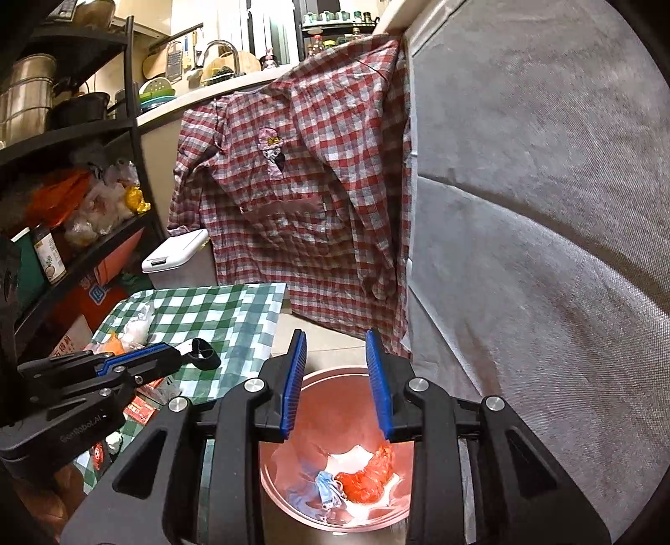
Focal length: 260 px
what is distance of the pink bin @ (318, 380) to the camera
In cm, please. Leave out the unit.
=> 36.9
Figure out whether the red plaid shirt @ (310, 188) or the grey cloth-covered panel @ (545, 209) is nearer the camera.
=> grey cloth-covered panel
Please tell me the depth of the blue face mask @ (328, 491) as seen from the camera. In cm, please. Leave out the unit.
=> 35.6
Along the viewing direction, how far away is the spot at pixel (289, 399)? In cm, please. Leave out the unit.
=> 7.6
